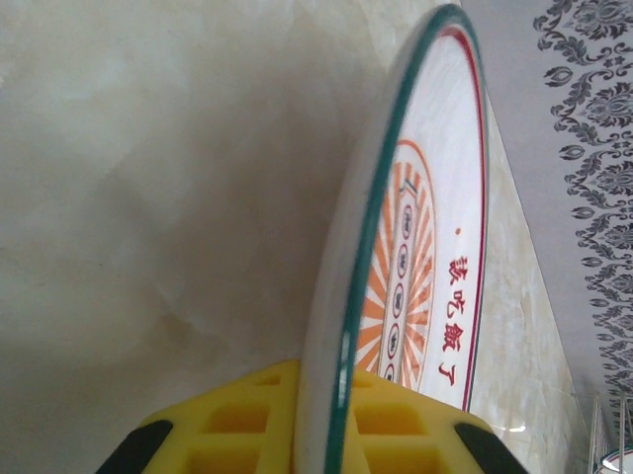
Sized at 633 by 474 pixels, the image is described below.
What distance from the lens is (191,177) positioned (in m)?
0.105

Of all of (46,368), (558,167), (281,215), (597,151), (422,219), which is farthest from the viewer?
(558,167)

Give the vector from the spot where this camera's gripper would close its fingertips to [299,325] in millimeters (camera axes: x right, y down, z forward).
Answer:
(-5, -5, 40)

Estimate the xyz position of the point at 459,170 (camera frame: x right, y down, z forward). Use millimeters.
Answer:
(65, -31, 169)

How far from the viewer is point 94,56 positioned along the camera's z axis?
0.088 metres

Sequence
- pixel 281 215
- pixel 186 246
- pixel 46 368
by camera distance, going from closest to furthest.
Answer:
pixel 46 368 → pixel 186 246 → pixel 281 215

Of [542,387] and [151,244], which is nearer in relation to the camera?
[151,244]

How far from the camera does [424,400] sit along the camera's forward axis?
7.2 centimetres

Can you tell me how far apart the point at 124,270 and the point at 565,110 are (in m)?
0.286

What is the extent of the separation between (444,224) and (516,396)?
222 mm

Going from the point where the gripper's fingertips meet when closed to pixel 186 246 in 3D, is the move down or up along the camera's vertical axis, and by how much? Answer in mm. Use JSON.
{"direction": "up", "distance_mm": 33}

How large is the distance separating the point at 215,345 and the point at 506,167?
0.275m

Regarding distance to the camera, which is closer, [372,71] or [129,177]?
[129,177]

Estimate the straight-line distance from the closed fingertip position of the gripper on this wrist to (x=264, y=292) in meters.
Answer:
0.038

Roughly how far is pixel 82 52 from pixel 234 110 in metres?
0.041

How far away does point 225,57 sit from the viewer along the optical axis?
0.113 meters

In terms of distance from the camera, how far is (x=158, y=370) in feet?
0.321

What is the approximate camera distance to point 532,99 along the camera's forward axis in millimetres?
260

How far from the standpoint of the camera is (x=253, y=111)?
12.1cm

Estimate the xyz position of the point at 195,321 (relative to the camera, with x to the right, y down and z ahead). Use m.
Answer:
(-0.031, 0.022, 0.105)

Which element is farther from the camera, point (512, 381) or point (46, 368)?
point (512, 381)

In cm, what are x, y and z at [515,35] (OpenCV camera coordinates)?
(12.7, -12.7, 23.7)

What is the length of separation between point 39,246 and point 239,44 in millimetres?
79

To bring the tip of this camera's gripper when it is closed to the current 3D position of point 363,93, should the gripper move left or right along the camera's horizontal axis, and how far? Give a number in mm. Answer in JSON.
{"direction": "right", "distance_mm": 22}

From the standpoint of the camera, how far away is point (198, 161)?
107 mm

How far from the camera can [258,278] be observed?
12.2cm

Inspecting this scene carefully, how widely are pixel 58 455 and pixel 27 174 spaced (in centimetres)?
5.9
